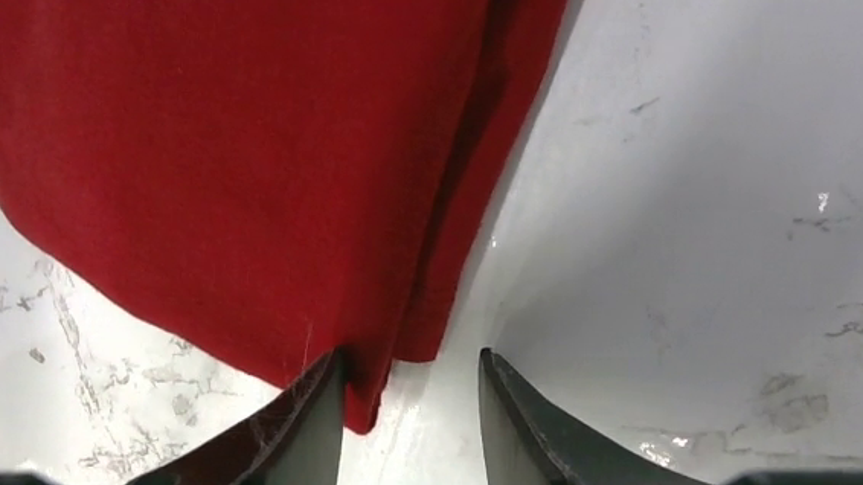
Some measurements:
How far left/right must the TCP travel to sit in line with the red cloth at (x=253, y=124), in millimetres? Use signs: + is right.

-38

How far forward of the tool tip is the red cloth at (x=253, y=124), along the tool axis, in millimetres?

45

